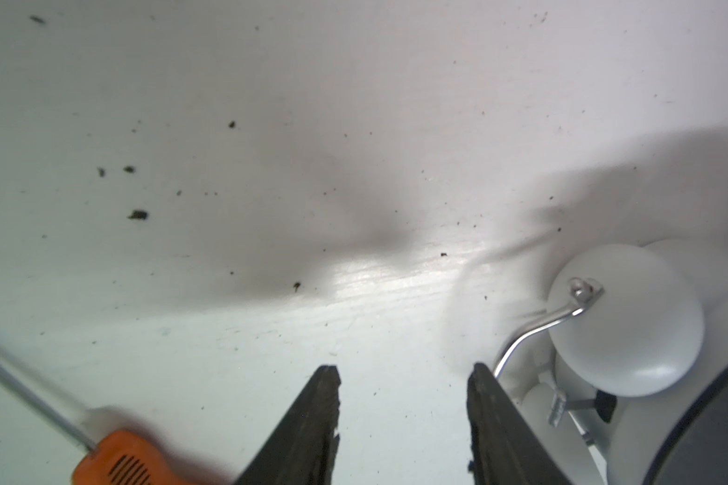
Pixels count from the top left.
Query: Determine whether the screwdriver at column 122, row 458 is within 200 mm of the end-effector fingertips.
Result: Yes
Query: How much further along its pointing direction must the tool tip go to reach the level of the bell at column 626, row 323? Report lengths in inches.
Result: 0.5 in
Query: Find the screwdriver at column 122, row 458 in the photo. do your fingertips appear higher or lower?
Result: Higher
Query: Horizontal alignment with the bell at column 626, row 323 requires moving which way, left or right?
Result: Right
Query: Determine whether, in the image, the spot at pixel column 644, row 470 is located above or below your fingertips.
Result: Below
